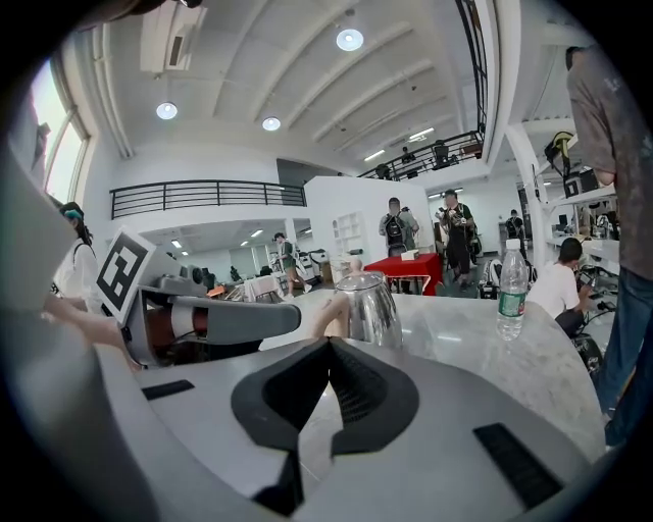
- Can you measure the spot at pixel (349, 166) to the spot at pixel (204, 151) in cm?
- It's about 596 centimeters.
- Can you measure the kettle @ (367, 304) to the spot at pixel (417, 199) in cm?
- It's about 358 centimeters.
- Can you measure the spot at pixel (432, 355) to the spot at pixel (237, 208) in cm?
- It's about 503 centimeters.
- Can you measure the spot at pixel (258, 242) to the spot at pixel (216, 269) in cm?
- It's about 215 centimeters.
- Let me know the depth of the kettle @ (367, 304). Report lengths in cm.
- Estimated at 29 centimeters.
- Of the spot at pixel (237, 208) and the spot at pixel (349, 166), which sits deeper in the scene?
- That's the spot at pixel (349, 166).
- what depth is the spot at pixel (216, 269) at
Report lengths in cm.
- 563 centimeters or so.
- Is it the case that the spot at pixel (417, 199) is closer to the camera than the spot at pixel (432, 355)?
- no
